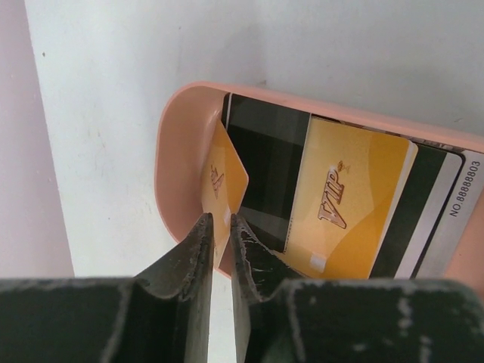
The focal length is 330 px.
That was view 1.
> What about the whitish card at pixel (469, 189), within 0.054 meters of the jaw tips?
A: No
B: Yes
A
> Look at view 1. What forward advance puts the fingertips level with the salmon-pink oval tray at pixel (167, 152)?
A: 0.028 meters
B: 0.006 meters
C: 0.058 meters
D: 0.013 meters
C
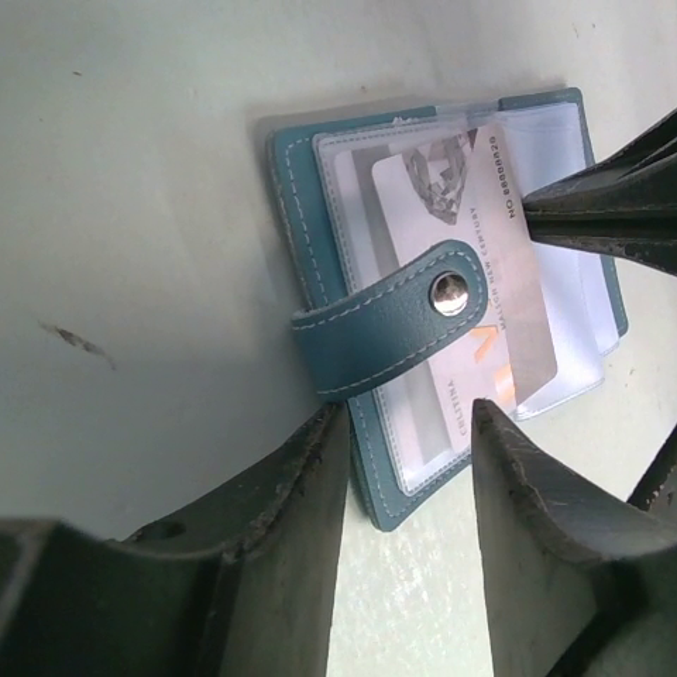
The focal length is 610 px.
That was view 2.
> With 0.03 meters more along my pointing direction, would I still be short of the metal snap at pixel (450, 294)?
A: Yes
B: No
B
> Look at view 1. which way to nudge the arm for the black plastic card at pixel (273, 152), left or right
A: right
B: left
A
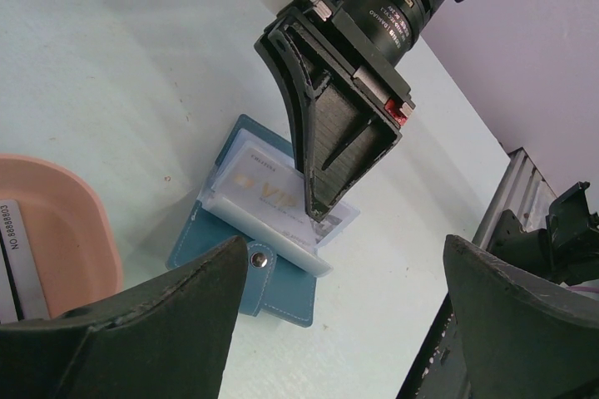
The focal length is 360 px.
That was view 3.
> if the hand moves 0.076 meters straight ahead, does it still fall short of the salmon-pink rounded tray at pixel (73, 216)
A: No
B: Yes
A
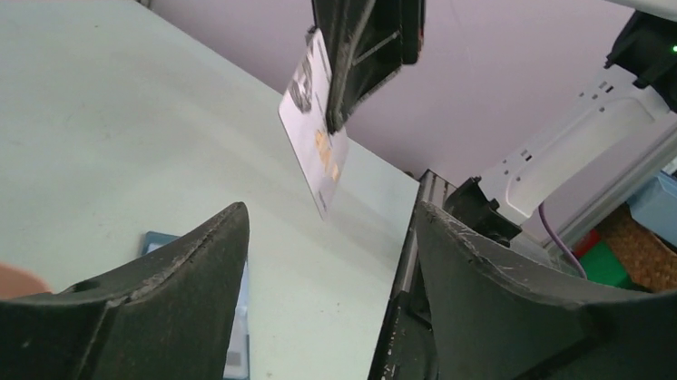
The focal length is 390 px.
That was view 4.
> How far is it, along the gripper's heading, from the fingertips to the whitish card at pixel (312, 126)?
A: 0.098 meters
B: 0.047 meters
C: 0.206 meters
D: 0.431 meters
B
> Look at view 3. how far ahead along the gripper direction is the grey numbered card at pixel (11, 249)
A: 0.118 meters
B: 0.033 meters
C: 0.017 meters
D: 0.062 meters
C
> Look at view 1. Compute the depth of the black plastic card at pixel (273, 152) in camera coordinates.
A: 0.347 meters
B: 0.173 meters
B
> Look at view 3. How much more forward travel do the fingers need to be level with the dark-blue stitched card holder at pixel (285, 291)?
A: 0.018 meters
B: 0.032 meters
B
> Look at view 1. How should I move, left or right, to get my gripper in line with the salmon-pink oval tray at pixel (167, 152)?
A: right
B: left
B
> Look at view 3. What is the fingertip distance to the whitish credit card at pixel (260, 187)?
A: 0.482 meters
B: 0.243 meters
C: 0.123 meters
C
